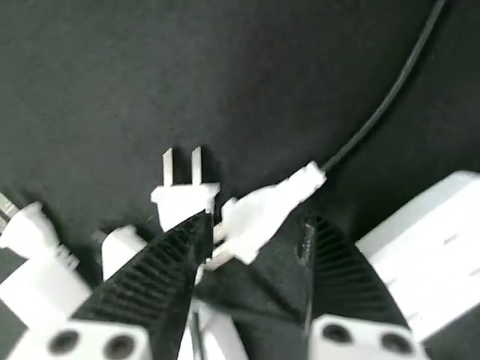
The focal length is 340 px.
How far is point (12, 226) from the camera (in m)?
0.173
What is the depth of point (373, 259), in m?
0.106
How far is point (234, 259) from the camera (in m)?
0.148
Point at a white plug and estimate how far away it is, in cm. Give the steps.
Location: (252, 219)
Opposite edges: (241, 198), (277, 230)
Size in the image = sqrt((277 - 241)^2 + (230 - 198)^2) = 48 px
Actual size ≈ 1.8 cm
Depth = focal length * actual size / size in the image = 340 * 1.8 / 48 = 12.8 cm
